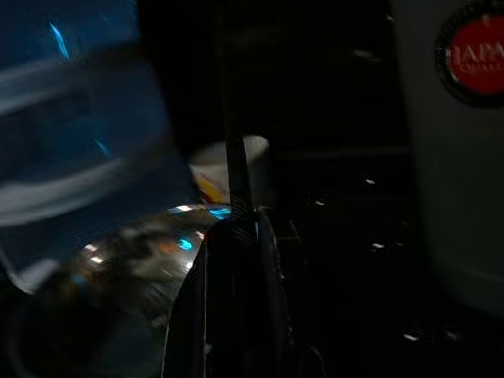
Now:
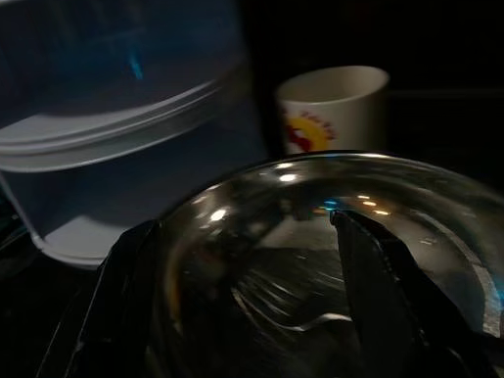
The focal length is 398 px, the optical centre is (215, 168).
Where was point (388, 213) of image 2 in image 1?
hidden
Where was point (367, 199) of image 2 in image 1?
hidden
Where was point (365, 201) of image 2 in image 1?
hidden
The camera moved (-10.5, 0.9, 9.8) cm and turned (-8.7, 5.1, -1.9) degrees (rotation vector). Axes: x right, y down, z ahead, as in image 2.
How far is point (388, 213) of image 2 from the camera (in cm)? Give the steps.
Same point in image 1: hidden, so can't triangulate
Depth by eye: about 21.6 cm
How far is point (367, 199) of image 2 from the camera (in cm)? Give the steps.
Same point in image 1: hidden, so can't triangulate
Depth by eye: about 22.5 cm
